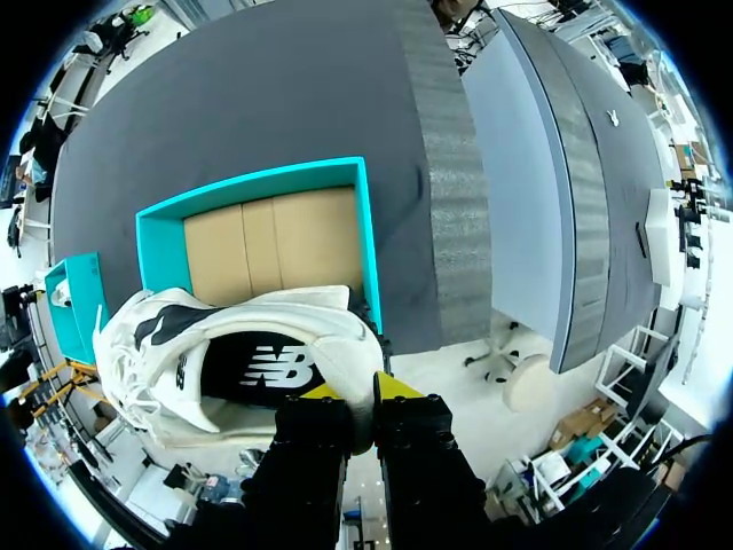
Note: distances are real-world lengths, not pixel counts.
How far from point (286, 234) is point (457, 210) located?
316mm

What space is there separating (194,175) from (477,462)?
8.711 feet

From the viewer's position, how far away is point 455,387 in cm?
138.0

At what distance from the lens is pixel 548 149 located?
0.458 metres

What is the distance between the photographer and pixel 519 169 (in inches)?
23.99

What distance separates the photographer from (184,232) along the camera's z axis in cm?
38.3

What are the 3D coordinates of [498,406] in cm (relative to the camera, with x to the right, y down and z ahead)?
(101.9, 95.5, 145.7)

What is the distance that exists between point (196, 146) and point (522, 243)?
965 mm

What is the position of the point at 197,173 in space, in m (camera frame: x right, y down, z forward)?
(-0.339, -0.217, 0.370)

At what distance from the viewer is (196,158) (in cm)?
36.3

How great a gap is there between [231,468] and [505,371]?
242.7 cm

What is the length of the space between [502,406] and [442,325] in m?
1.604

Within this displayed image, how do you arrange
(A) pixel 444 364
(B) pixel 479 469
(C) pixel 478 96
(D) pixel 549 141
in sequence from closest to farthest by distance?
1. (D) pixel 549 141
2. (C) pixel 478 96
3. (A) pixel 444 364
4. (B) pixel 479 469

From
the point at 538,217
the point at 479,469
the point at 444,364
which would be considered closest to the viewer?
the point at 538,217

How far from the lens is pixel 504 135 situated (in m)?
0.627

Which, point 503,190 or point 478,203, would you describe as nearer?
point 478,203

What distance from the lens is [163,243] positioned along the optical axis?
1.030 feet

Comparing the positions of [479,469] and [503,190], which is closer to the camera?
[503,190]

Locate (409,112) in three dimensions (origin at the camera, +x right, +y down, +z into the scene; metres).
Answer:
(0.086, -0.323, 0.379)

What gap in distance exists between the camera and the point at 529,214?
24.54 inches

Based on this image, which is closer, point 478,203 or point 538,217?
point 478,203

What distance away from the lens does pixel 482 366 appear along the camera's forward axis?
1.357m

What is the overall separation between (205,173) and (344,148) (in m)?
0.282
